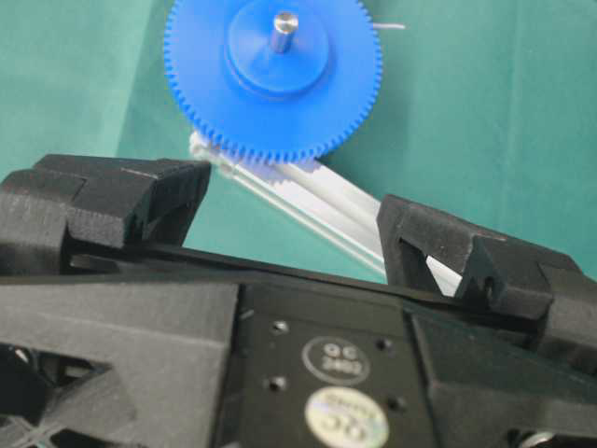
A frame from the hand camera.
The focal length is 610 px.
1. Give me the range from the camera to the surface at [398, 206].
~6.7 inches.
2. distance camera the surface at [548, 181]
~14.9 inches.
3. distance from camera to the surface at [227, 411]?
~3.0 inches.
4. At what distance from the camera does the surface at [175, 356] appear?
~3.4 inches.
